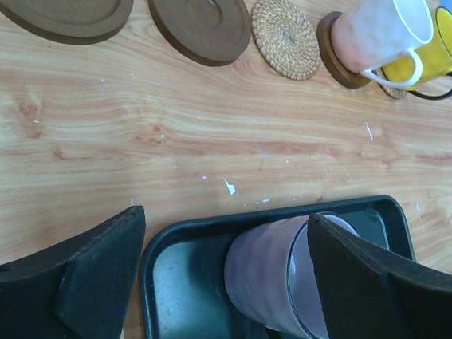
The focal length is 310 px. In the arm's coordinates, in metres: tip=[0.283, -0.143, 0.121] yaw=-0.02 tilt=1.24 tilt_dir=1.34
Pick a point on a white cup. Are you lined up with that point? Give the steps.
White cup: pixel (383, 28)
Spot straight below the gripper: (161, 234)
Error right in the image ≈ 0.217 m
Error up in the image ≈ 0.242 m
Image right, in the arm's axes = (cos(yaw), sin(yaw)) = (cos(-0.02), sin(-0.02)) = (1.000, -0.020)
Image up, in the arm's axes = (-sin(yaw), cos(yaw)) = (0.020, 1.000)
Move = error right × image right + error up × image up = 0.217 × (1.000, -0.020) + 0.242 × (0.020, 1.000) = (0.222, 0.238) m
New position = tip + move = (0.283, -0.143) + (0.222, 0.238) = (0.505, 0.095) m
Length of the move = √(0.222² + 0.238²) = 0.325 m
Lined up (within 0.02 m)? 0.325 ≥ 0.02, so no
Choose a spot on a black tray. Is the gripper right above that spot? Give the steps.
Black tray: pixel (192, 321)
Spot straight below the gripper: (161, 234)
Error right in the image ≈ 0.040 m
Error up in the image ≈ -0.062 m
Image right, in the arm's axes = (cos(yaw), sin(yaw)) = (cos(-0.02), sin(-0.02)) = (1.000, -0.020)
Image up, in the arm's axes = (-sin(yaw), cos(yaw)) = (0.020, 1.000)
Move = error right × image right + error up × image up = 0.040 × (1.000, -0.020) + (-0.062) × (0.020, 1.000) = (0.039, -0.063) m
New position = tip + move = (0.283, -0.143) + (0.039, -0.063) = (0.322, -0.206) m
Length of the move = √(0.039² + (-0.063)²) = 0.074 m
Lined up (within 0.02 m)? 0.074 ≥ 0.02, so no
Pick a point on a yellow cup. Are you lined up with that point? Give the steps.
Yellow cup: pixel (446, 55)
Spot straight below the gripper: (161, 234)
Error right in the image ≈ 0.338 m
Error up in the image ≈ 0.252 m
Image right, in the arm's axes = (cos(yaw), sin(yaw)) = (cos(-0.02), sin(-0.02)) = (1.000, -0.020)
Image up, in the arm's axes = (-sin(yaw), cos(yaw)) = (0.020, 1.000)
Move = error right × image right + error up × image up = 0.338 × (1.000, -0.020) + 0.252 × (0.020, 1.000) = (0.343, 0.245) m
New position = tip + move = (0.283, -0.143) + (0.343, 0.245) = (0.626, 0.102) m
Length of the move = √(0.343² + 0.245²) = 0.422 m
Lined up (within 0.02 m)? 0.422 ≥ 0.02, so no
